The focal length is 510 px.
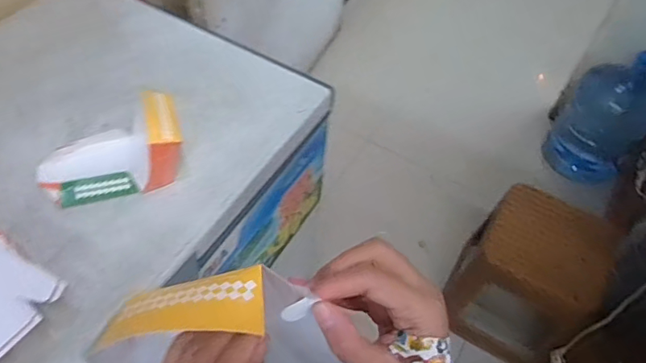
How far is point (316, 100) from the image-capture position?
0.885 m

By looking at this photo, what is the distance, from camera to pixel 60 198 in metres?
0.694

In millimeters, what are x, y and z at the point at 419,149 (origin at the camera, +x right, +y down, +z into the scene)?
(365, -123, 1951)

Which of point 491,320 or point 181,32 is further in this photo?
point 491,320

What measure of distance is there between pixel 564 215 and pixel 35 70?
1.232 m

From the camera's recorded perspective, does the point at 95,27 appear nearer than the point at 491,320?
Yes

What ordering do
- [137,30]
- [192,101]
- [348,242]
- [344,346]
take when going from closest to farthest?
[344,346] < [192,101] < [137,30] < [348,242]

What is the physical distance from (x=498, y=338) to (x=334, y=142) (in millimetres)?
858

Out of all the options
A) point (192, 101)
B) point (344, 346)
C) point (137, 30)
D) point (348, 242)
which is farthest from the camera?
point (348, 242)

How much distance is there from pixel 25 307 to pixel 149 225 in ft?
0.608

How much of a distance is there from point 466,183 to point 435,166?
0.130 meters

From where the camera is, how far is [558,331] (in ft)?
4.159

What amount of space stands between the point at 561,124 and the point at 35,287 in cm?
177.3

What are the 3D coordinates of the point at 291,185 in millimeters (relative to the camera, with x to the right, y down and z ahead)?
(-57, 7, 933)

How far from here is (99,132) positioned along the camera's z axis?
784mm

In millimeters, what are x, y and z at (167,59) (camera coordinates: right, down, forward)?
(-271, -213, 879)

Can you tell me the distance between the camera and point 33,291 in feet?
1.806

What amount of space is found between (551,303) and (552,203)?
0.260 m

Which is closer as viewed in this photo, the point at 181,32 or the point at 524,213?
the point at 181,32

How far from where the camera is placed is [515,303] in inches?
56.41

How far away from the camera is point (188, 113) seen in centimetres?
79.8

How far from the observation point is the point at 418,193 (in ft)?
6.320

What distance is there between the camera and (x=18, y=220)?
675mm
